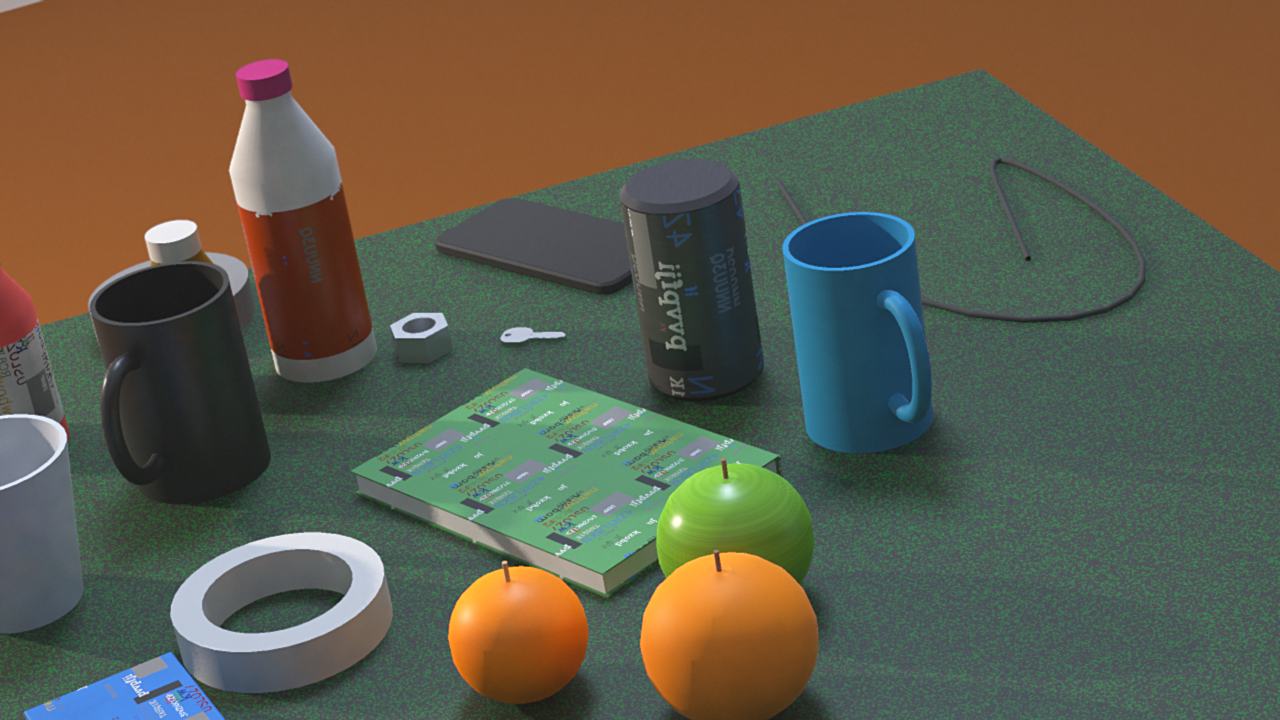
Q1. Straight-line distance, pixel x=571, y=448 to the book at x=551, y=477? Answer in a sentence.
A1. The book at x=551, y=477 lies at a distance from pixel x=571, y=448 of about 0.03 m.

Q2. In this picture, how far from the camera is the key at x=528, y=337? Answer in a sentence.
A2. From the viewpoint of this photo, the key at x=528, y=337 is 1.57 m away.

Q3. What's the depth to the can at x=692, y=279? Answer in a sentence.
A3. The camera is separated from the can at x=692, y=279 by 1.43 m.

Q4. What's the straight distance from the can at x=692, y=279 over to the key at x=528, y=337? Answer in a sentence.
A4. In the real scene, the can at x=692, y=279 and the key at x=528, y=337 are separated by 0.17 m, point to point.

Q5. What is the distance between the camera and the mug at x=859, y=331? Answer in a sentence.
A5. Looking through the camera, the mug at x=859, y=331 is about 1.36 m away.

